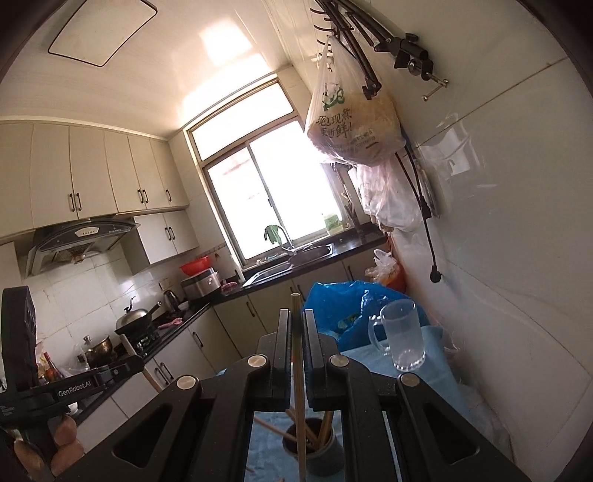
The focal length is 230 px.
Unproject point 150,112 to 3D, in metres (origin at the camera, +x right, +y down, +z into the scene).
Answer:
(-1.301, -1.325, 1.472)

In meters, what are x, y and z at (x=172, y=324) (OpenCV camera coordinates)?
(-0.869, 0.490, 1.443)

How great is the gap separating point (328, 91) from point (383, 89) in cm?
13.1

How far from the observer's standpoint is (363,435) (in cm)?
4.3

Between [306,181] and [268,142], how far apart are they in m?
0.547

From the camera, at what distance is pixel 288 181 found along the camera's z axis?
6.780 ft

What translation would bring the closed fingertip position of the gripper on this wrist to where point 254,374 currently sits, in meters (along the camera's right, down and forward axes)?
(-0.014, 0.004, -0.059)

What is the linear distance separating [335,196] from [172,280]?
1801mm

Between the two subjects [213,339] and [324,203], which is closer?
[213,339]

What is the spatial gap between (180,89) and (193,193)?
1.108 metres

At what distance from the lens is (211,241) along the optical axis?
2251 millimetres

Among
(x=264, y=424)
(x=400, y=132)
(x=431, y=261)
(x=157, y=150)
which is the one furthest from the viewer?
(x=157, y=150)

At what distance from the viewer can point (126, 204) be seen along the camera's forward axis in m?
1.384

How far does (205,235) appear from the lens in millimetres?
2248

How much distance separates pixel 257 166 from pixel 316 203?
68.2 centimetres

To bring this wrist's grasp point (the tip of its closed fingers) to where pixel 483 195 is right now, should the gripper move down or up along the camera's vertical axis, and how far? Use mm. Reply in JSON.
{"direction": "up", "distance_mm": 133}

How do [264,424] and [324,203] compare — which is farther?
[324,203]

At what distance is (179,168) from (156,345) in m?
1.854

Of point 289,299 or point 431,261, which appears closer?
point 431,261

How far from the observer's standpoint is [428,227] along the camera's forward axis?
0.568 meters

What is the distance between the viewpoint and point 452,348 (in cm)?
60.9

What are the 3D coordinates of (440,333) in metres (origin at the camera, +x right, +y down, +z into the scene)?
(0.437, 0.224, 0.539)

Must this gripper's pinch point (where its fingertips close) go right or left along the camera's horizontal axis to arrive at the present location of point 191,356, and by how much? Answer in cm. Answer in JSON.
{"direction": "left", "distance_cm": 68.9}

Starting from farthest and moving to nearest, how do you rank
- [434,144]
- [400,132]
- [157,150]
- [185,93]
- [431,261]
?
[157,150] > [185,93] > [431,261] > [400,132] > [434,144]

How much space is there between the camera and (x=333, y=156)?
0.540 metres

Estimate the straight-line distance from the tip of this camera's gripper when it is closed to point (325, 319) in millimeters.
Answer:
770

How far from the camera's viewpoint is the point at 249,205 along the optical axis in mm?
2211
